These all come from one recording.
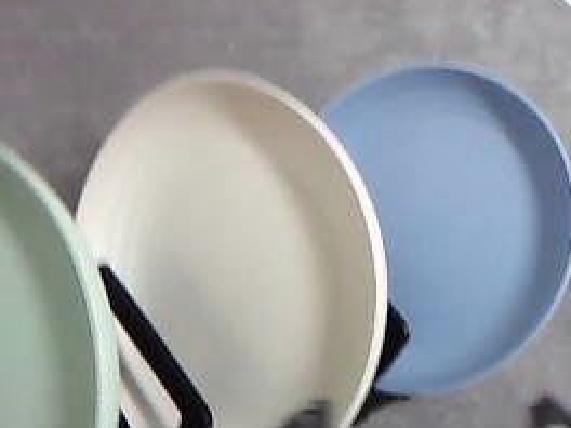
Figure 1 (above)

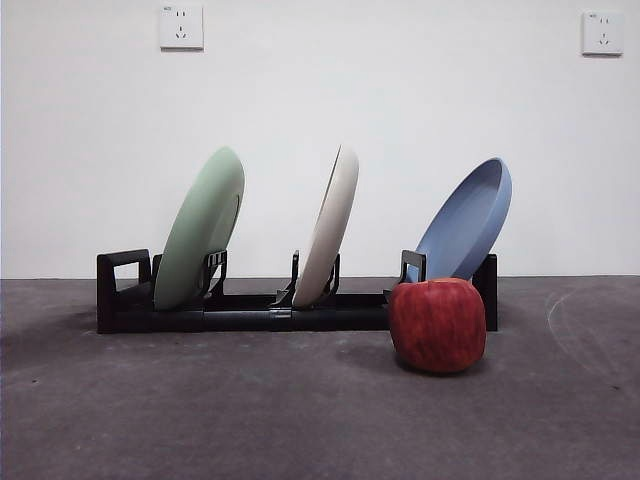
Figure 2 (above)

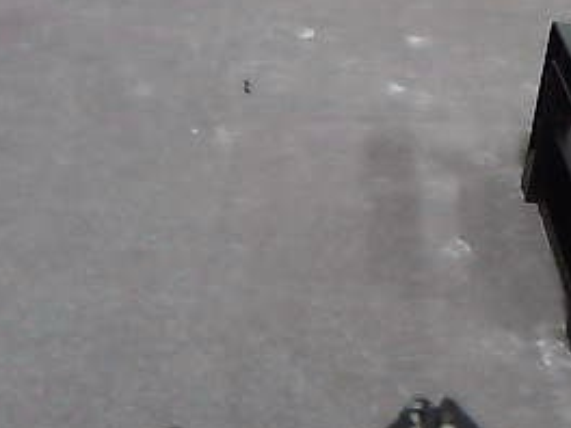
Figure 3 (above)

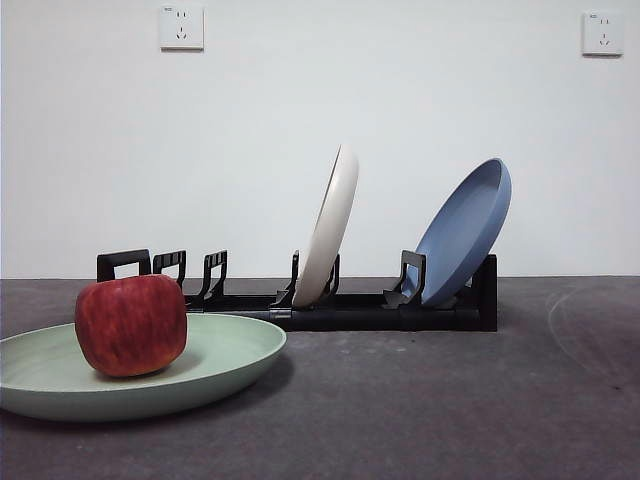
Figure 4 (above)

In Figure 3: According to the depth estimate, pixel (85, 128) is 467 millimetres from the camera.
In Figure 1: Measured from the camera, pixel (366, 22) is 914 millimetres away.
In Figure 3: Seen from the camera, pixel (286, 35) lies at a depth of 574 millimetres.
